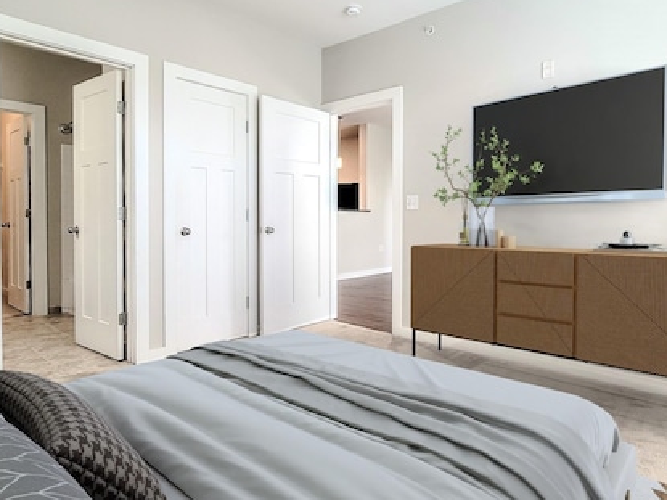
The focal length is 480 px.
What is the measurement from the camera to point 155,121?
3465 mm

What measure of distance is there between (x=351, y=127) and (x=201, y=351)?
23.6 ft

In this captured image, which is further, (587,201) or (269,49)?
(269,49)

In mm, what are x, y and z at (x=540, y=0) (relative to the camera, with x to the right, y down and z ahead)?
(1399, -1674, 3137)

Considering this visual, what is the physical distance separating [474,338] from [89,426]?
2.58 metres

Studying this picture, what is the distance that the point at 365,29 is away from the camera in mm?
4139

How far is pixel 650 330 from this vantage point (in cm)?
228

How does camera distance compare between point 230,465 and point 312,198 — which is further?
point 312,198

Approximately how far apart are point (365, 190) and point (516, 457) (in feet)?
24.0

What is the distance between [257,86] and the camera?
13.4 feet

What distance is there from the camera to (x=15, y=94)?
488 cm

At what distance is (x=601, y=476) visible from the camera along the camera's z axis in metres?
1.07

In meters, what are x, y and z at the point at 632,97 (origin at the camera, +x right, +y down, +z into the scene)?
(1.76, -0.89, 2.70)

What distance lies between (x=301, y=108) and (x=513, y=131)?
75.0 inches

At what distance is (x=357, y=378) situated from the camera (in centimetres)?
136

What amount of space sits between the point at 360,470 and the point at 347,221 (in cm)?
698

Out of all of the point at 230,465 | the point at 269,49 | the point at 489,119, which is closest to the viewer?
the point at 230,465

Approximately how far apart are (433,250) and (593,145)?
3.90 feet

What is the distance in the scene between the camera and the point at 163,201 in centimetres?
351

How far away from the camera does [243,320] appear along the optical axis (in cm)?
405

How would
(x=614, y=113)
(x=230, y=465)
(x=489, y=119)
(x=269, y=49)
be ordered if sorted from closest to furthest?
(x=230, y=465)
(x=614, y=113)
(x=489, y=119)
(x=269, y=49)

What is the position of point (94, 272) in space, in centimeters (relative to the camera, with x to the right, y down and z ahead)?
(-178, 17, 374)

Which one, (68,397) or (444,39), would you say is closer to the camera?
(68,397)
